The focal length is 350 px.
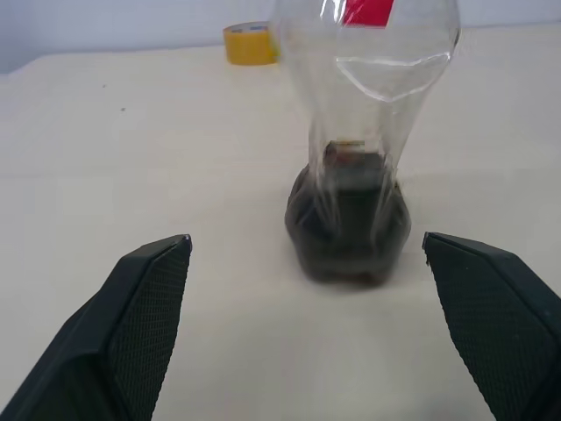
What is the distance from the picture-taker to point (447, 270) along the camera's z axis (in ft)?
0.295

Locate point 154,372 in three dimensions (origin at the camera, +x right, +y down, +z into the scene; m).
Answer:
(-0.026, 0.033, 0.071)

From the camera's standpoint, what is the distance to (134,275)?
7.0 cm

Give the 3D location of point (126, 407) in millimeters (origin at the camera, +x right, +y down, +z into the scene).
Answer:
(-28, 35, 61)

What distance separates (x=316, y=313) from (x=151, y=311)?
8.0cm

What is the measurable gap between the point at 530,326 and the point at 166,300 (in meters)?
0.074

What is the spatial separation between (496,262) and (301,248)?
0.089 meters

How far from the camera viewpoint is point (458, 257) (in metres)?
0.085

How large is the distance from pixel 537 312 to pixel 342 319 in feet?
0.258

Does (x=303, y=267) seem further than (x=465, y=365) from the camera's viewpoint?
Yes

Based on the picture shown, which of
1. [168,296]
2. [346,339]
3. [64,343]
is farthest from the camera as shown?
[346,339]

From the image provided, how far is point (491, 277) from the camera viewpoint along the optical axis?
2.84 inches

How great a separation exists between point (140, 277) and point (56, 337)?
0.017m

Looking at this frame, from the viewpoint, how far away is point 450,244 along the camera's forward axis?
8.9 cm

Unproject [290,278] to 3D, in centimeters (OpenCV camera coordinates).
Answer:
(0.5, 3.0, 15.4)

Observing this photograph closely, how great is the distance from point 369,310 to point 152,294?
0.091 meters

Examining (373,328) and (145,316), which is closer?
(145,316)

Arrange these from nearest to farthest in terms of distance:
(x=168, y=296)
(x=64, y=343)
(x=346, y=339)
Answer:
1. (x=64, y=343)
2. (x=168, y=296)
3. (x=346, y=339)

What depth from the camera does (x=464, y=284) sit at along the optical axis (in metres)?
0.082

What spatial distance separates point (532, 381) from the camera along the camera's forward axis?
0.061 m

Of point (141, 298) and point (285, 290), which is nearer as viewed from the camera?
point (141, 298)

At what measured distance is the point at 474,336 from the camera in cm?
7.7

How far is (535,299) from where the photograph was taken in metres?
0.063
